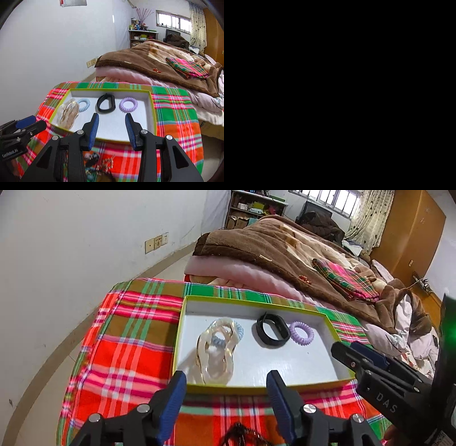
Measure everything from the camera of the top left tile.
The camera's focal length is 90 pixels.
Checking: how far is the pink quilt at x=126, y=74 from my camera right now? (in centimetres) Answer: Roughly 43.6 cm.
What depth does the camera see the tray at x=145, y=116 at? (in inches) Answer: It's about 8.4 in away.
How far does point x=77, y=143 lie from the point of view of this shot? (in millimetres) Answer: Close to 61 mm.
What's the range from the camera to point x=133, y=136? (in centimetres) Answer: Its depth is about 7.5 cm.
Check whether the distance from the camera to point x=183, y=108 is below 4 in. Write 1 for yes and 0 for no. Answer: 0
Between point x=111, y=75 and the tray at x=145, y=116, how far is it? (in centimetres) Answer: Approximately 32.3 cm.
